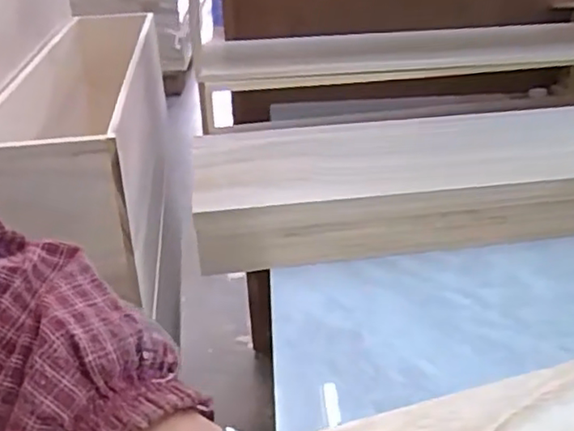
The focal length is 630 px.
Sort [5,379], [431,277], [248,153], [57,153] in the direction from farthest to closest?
[248,153], [431,277], [57,153], [5,379]

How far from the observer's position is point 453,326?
51.1 cm

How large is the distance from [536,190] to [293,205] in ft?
0.773

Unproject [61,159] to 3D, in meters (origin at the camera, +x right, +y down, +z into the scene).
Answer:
(-0.167, -0.042, 0.474)

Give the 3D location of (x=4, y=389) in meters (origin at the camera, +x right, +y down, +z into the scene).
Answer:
(-0.107, 0.066, 0.241)

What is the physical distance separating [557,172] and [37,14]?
0.587m

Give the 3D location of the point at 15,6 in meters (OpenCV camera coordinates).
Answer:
(-0.291, -0.224, 0.686)

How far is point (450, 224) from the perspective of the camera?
1.994 ft

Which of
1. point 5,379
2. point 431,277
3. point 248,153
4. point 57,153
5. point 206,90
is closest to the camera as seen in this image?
point 5,379

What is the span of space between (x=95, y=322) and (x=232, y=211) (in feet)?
1.069

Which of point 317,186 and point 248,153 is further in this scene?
point 248,153

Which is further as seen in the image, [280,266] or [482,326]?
[280,266]

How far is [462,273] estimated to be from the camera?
0.572 meters

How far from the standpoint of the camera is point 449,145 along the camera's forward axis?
677mm

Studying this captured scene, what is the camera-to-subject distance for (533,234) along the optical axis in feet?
2.035

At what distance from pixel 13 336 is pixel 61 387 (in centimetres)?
4.1

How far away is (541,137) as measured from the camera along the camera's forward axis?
2.262 feet

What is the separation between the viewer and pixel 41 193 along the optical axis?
1.607 feet

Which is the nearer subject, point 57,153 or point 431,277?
point 57,153

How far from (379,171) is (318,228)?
0.308 feet

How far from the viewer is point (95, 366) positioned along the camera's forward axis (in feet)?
0.782

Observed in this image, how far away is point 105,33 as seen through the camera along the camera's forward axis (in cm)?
95.6

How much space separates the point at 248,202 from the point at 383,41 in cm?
41.6
